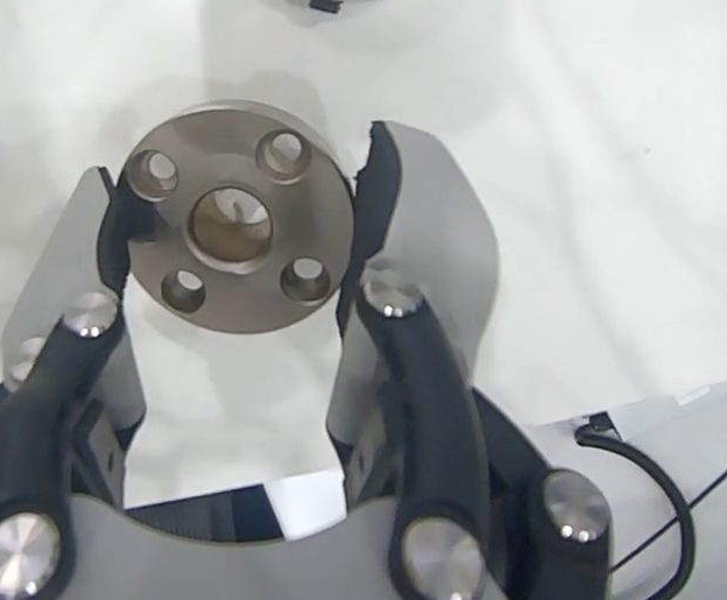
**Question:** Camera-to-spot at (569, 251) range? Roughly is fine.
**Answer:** 154 millimeters.

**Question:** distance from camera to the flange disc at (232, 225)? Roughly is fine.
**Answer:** 115 millimeters.

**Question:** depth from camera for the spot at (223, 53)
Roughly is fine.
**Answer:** 122 millimeters.

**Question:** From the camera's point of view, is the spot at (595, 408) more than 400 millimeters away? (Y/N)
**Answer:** N.

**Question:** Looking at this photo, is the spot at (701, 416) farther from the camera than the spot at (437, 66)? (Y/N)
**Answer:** Y.

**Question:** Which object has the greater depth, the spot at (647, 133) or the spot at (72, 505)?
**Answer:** The spot at (647, 133).

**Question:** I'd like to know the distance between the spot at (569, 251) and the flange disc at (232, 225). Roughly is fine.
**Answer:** 89 millimeters.

